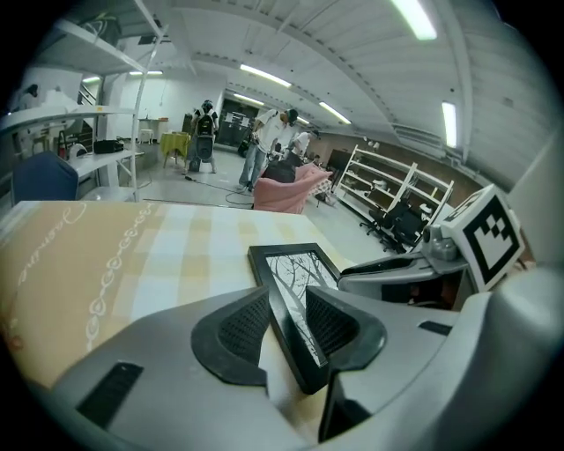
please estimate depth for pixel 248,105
15.5 ft.
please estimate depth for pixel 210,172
8.7 ft.
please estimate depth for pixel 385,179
10.6 ft.
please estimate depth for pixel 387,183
10.5 ft.
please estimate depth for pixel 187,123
10.3 ft.
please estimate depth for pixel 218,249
0.5 ft.
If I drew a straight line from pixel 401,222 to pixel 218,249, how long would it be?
11.5 ft.
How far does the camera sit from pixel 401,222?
8.0 ft.
